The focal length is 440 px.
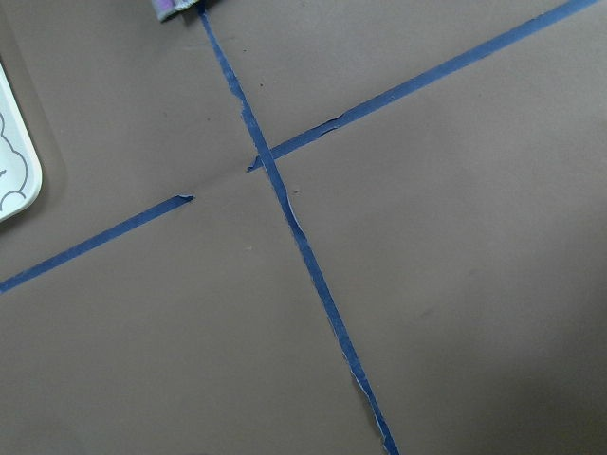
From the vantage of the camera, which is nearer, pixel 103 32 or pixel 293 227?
pixel 293 227

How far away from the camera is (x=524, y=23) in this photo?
334 mm

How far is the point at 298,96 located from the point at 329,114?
0.031 metres

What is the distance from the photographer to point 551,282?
33.2cm

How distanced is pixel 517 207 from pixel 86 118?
1.245 ft

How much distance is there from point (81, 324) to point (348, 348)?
248 millimetres

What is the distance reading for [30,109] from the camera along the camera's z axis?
414 millimetres

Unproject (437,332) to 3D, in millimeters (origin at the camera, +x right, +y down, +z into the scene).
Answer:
(106, 84, 348)

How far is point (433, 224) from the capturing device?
0.348m

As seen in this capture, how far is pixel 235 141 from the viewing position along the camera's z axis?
0.377m

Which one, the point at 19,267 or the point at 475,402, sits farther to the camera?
the point at 19,267

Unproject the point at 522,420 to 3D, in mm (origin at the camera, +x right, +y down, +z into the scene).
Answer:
(167, 150, 337)

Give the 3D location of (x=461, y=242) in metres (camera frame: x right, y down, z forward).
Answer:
(0.123, 0.013, 0.344)

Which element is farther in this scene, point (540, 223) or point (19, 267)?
point (19, 267)

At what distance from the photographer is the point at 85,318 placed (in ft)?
1.331

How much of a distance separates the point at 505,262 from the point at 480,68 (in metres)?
0.151

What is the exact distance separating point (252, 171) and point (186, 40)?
13.1 cm

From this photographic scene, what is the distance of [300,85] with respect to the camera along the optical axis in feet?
1.202

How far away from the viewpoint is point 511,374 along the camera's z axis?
0.338 metres

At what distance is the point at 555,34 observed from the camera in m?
0.330

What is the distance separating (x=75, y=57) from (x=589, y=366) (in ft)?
1.659
